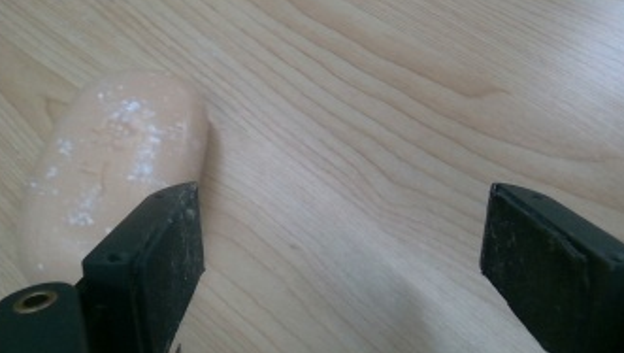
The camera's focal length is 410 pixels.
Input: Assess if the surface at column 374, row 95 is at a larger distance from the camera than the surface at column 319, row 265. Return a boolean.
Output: True
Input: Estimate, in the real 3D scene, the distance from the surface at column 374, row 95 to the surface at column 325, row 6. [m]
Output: 0.058 m.
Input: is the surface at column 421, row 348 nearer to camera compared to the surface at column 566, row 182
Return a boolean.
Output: True
